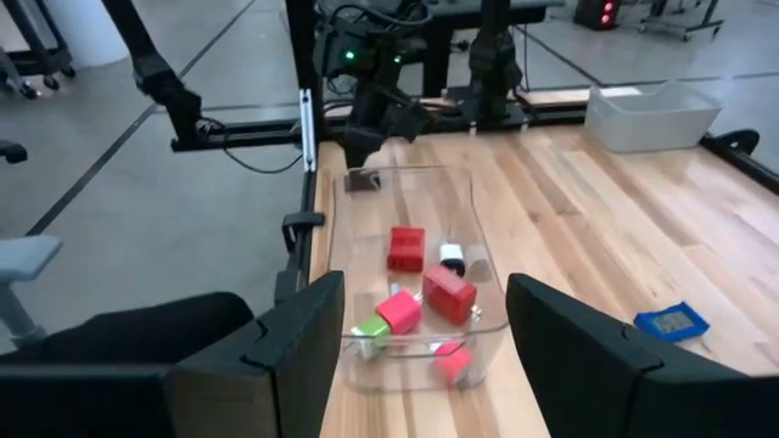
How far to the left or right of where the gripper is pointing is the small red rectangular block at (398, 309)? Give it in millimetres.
Close to 2 mm to the left.
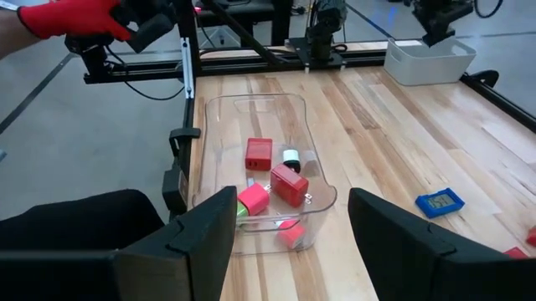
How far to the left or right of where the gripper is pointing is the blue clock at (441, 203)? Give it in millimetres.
Close to 259 mm to the right.
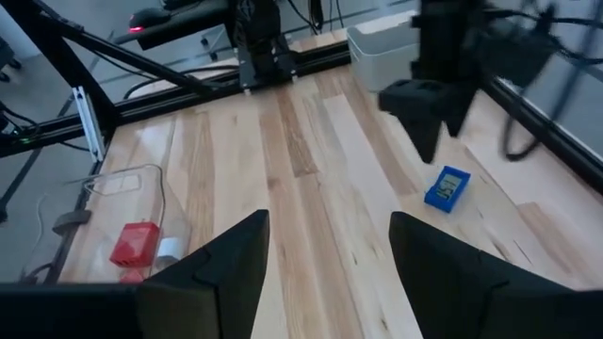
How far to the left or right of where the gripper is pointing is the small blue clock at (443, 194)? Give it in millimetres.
Close to 173 mm to the right.
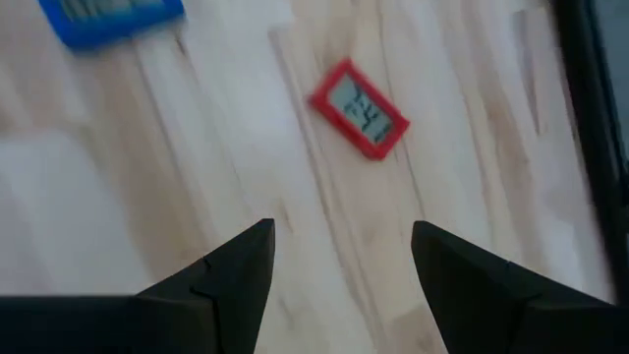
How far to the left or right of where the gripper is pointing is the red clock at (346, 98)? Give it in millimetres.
Close to 10 mm to the right.
